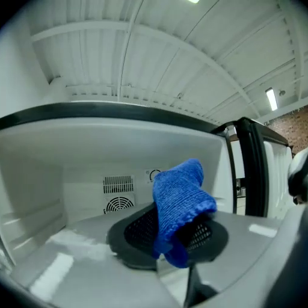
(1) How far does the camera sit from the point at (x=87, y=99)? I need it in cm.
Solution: 169.7
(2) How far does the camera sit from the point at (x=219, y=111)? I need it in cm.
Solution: 234.1
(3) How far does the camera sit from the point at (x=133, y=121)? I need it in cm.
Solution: 9.0
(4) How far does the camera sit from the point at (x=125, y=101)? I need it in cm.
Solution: 195.8
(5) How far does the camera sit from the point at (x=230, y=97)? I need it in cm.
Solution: 170.0
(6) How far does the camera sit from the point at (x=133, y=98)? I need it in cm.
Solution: 203.3
